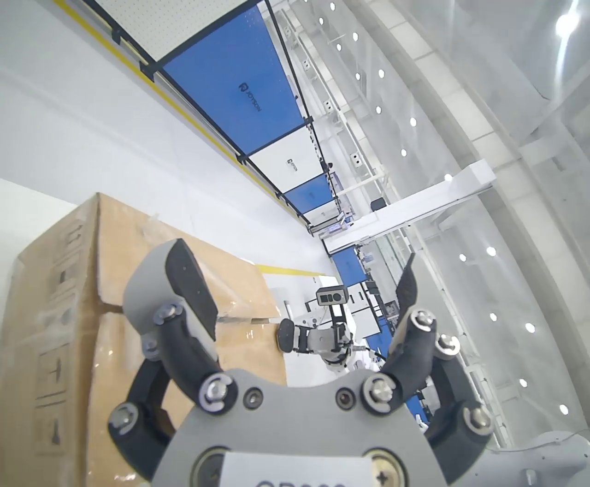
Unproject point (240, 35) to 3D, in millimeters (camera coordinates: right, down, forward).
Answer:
(-491, -1713, 1717)

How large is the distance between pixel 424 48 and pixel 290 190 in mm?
4395

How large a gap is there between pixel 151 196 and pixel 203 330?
1543mm

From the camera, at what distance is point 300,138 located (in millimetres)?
3075

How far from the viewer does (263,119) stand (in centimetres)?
257.8

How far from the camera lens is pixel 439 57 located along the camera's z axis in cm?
448.0

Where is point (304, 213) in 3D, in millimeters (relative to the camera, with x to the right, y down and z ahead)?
(128, -722, 5353)

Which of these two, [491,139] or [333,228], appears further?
[333,228]

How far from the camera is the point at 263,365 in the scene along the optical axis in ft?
1.12

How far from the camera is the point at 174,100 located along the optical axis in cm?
200.2

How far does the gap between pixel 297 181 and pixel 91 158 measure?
10.616 ft

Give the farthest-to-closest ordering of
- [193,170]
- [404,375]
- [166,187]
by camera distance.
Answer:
[193,170] > [166,187] > [404,375]

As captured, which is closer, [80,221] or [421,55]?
[80,221]

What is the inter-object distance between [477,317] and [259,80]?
7.18 meters

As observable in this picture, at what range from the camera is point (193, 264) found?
0.10 metres

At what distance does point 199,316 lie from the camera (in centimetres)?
8.2

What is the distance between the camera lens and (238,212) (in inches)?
95.04

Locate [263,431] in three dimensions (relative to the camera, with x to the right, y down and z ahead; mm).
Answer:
(-9, 46, 51)

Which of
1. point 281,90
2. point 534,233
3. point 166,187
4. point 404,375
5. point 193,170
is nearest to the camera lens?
point 404,375

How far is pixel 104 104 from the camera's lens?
3.983 feet

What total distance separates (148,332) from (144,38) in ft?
7.92

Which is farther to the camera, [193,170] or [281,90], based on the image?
[281,90]

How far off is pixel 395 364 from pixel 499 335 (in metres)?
7.57
